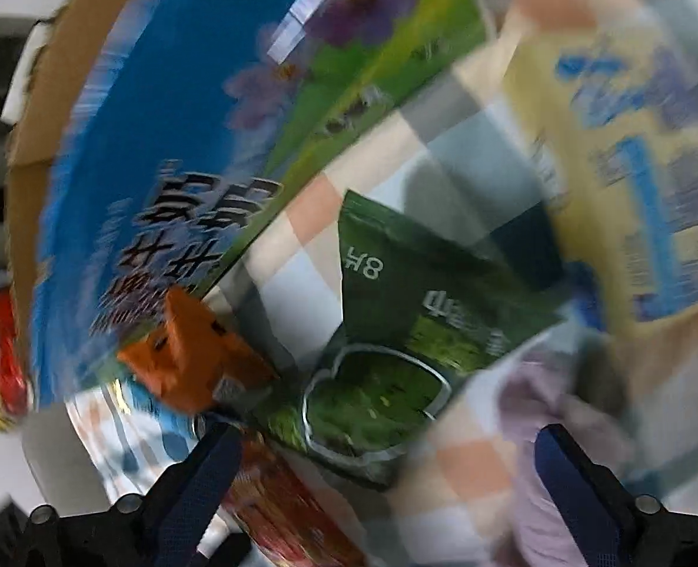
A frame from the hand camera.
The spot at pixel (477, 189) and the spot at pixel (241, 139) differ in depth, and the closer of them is the spot at pixel (241, 139).
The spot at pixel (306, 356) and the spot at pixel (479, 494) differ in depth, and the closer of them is the spot at pixel (479, 494).
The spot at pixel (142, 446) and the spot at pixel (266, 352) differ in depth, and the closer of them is the spot at pixel (266, 352).
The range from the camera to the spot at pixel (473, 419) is 14.7 centimeters.
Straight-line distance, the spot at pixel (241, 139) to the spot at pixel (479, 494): 18.5 centimeters.
